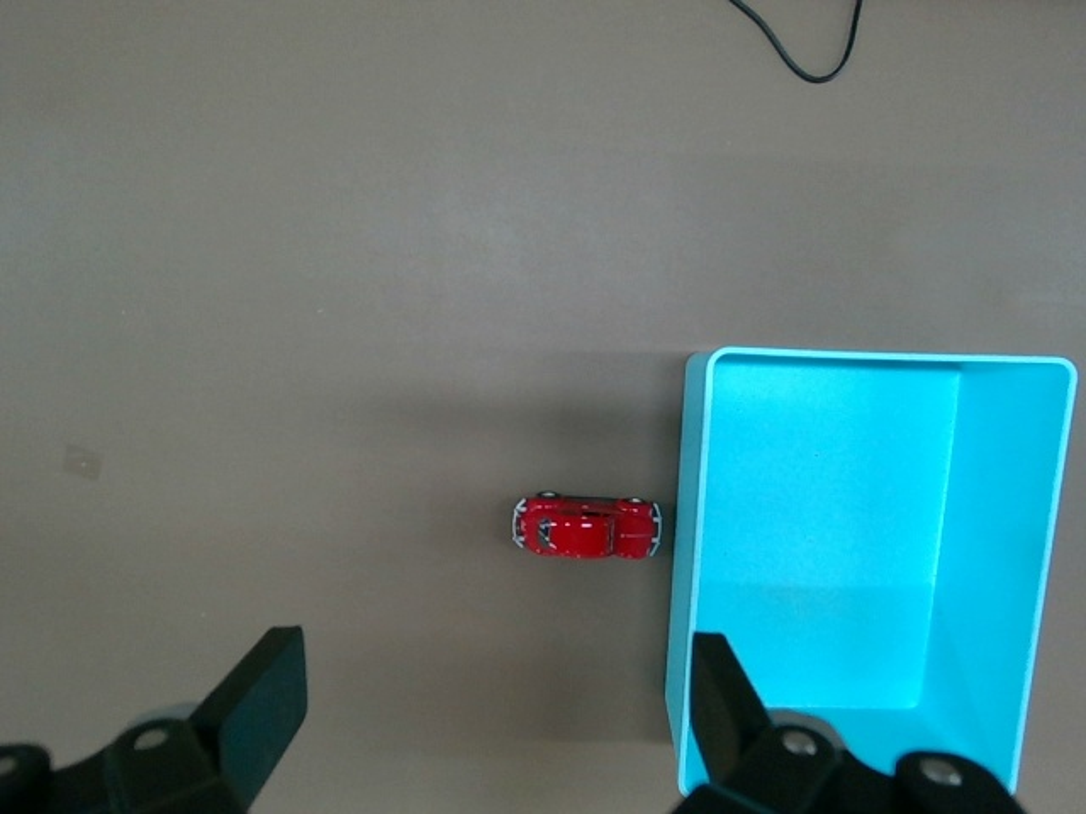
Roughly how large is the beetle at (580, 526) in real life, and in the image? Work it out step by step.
Real size ≈ 11.5 cm
Opposite edges: (512, 521), (661, 533)
Size in the image = sqrt((661 - 512)^2 + (533 - 521)^2) = 149 px
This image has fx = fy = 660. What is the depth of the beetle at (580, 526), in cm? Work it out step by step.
Distance from the camera = focal length * real size / size in the image = 660 * 11.5 / 149 = 50.9 cm
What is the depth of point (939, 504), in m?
0.533
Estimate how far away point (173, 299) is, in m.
0.504
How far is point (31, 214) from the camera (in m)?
0.495
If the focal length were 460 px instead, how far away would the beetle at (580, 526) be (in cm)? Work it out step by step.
Distance from the camera = focal length * real size / size in the image = 460 * 11.5 / 149 = 35.5 cm
